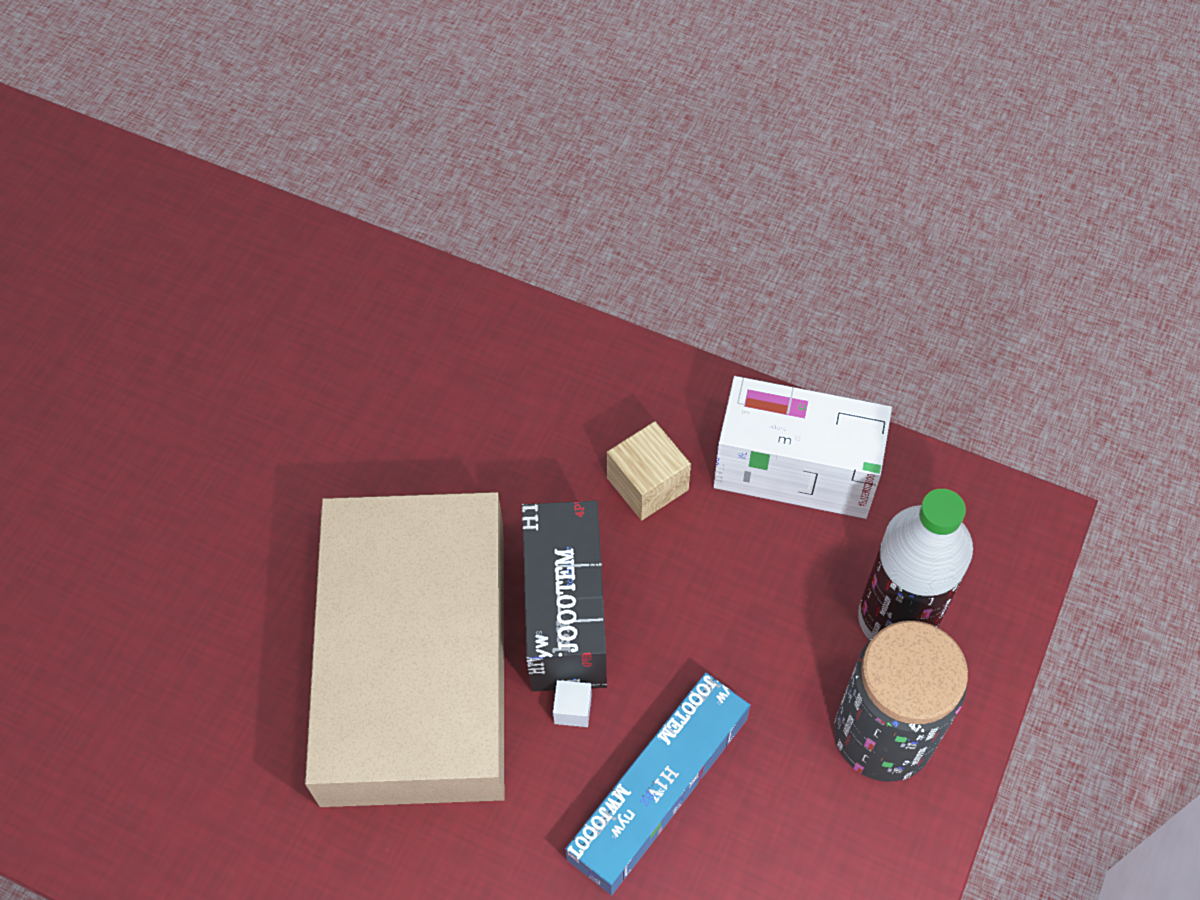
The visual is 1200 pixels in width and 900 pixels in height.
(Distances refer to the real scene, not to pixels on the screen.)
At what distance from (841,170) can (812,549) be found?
1.465 m

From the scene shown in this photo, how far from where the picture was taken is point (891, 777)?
1.156 m

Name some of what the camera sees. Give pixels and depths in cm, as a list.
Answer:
- bottle [918,564]: 109.2 cm
- jar [900,700]: 104.8 cm

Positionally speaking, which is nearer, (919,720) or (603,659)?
(919,720)

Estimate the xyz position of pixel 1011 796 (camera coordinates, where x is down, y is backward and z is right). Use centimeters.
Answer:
(47.4, -208.0, 56.3)

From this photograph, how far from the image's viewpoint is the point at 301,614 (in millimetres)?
1243

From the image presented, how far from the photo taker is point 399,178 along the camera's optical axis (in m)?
2.601

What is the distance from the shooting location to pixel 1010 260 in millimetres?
2506

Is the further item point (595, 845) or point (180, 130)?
point (180, 130)

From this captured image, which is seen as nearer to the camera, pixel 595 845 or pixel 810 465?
pixel 595 845

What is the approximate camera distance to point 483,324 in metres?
1.376

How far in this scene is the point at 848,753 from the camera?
1.159 m

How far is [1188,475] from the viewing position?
7.586 feet

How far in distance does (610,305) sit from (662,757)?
1.407 metres

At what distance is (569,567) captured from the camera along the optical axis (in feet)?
3.858

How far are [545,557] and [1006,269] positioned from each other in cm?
154.3

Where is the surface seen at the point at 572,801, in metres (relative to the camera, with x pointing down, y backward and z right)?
(0.270, -1.167, -0.021)

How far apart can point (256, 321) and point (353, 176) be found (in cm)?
127.8
